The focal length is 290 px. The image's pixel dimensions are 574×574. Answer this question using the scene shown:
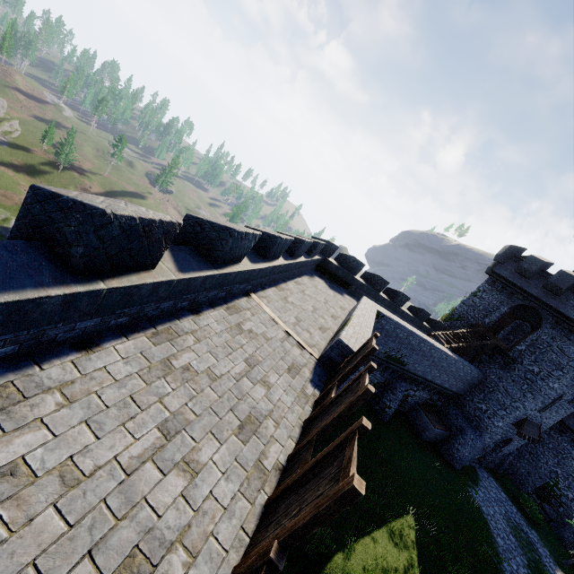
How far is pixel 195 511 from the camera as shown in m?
3.43

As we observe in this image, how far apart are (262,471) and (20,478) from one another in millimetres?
2949

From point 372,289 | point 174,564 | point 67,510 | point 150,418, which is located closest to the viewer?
point 67,510

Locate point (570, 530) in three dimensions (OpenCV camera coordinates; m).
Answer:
(26.18, 22.46, 26.47)

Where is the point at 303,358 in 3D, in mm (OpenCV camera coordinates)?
(467, 2009, 8086)

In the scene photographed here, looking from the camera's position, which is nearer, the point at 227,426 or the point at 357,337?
the point at 227,426

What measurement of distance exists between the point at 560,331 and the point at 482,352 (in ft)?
18.5

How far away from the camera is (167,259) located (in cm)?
530

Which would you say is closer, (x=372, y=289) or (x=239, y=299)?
(x=239, y=299)

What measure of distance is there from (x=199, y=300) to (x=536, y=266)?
2929 cm

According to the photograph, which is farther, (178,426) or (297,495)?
(178,426)

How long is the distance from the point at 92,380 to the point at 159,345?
4.12 ft

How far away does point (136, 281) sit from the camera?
4.27 meters

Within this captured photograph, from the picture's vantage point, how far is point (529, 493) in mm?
29828

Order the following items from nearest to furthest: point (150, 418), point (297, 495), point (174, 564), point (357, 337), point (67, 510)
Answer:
point (67, 510) → point (174, 564) → point (297, 495) → point (150, 418) → point (357, 337)

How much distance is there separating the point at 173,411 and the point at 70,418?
1.29 m

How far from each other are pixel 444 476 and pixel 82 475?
25.0 metres

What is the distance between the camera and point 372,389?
4.30 m

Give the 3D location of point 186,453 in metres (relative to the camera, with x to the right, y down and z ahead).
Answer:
(-1.36, 2.24, 3.87)

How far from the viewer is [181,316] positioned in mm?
6059

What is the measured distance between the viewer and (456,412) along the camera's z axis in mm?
25062

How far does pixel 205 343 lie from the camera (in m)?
5.88

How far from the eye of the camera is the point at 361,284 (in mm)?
19844
